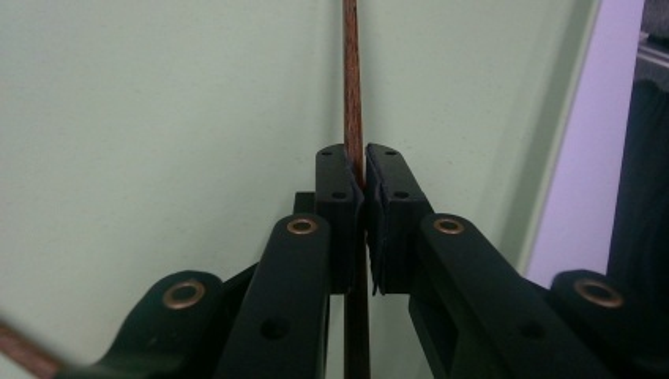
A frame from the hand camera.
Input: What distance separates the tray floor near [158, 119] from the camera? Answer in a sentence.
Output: The camera is separated from the tray floor near [158, 119] by 13.9 cm.
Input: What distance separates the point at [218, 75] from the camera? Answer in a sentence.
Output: The camera is separated from the point at [218, 75] by 14.7 cm.
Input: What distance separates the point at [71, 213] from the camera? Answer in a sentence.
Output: The camera is separated from the point at [71, 213] by 12.4 cm.
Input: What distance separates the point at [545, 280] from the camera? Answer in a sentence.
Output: The camera is separated from the point at [545, 280] by 11.8 cm.
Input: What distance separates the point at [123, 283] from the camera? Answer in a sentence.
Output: The camera is separated from the point at [123, 283] by 11.5 cm.
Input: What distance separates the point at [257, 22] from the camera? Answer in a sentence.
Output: The camera is separated from the point at [257, 22] by 15.9 cm.
